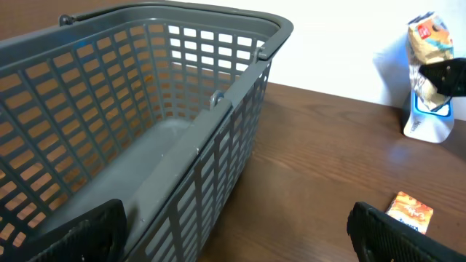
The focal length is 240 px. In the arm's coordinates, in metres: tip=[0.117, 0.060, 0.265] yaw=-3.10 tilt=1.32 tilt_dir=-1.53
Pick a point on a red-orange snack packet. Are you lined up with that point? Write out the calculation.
Red-orange snack packet: pixel (408, 210)
Spot straight below the gripper: below the image
Gap right in the image ≈ 0.295 m
Gap up in the image ≈ 0.159 m
Image right, in the arm's axes = (cos(yaw), sin(yaw)) = (cos(-3.10), sin(-3.10)) = (-0.999, -0.042)
Image up, in the arm's axes = (-sin(yaw), cos(yaw)) = (0.042, -0.999)
Move = gap right × image right + gap up × image up = 0.295 × (-0.999, -0.042) + 0.159 × (0.042, -0.999) = (-0.288, -0.171) m
Goal = tip + move = (0.117, 0.060) + (-0.288, -0.171) = (-0.171, -0.111) m
Length of the move = √((-0.288)² + (-0.171)²) = 0.335 m
Lined up (within 0.02 m)? 0.335 ≥ 0.02, so no
